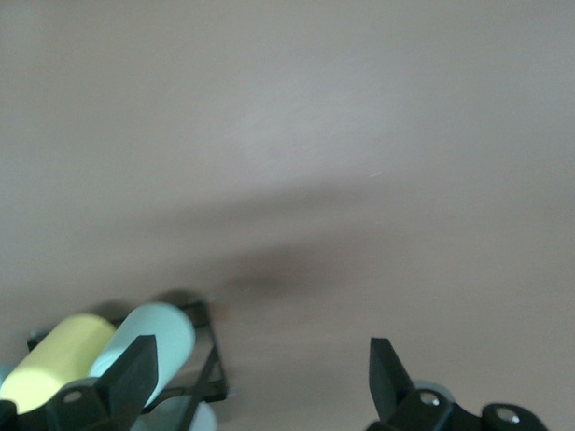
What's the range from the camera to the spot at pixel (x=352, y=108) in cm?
Approximately 41.5 centimeters
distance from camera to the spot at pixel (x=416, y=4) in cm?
Approximately 39.8 centimeters
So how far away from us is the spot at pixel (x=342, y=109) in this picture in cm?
Approximately 41.5 centimeters
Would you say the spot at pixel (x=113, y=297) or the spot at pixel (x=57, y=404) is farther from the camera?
The spot at pixel (x=113, y=297)
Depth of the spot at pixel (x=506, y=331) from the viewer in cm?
Approximately 45.5 centimeters
